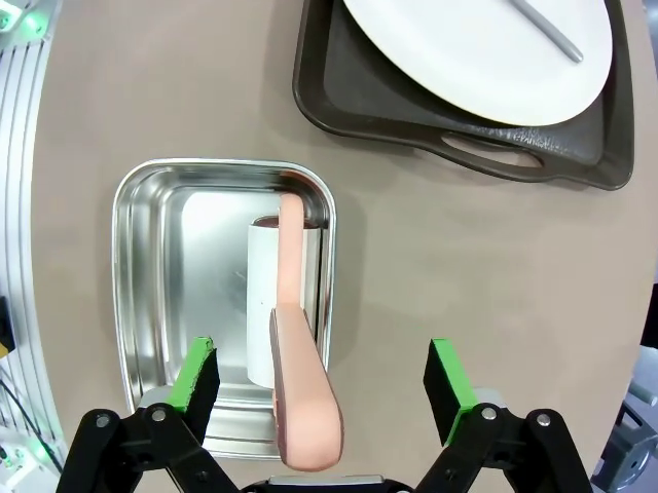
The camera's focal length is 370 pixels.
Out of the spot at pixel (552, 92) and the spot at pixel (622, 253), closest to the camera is the spot at pixel (552, 92).
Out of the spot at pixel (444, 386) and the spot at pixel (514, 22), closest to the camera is the spot at pixel (444, 386).
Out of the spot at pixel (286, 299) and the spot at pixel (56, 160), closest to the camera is the spot at pixel (286, 299).
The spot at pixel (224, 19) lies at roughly 22.6 cm from the camera.
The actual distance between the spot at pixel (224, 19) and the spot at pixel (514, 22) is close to 22.2 cm.
